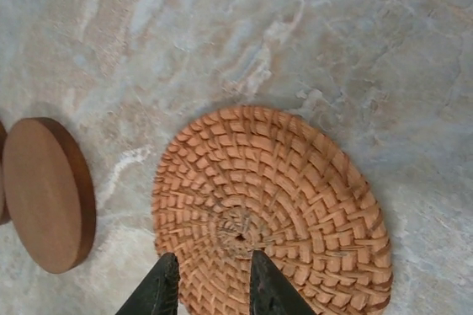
1. In the frame, is the woven coaster @ (249, 179) to the right or to the left of the round wooden coaster @ (47, 179)?
right
2. The round wooden coaster @ (47, 179) is where the woven coaster @ (249, 179) needs to go. Does it have to move closer to the camera or farther from the camera?
farther
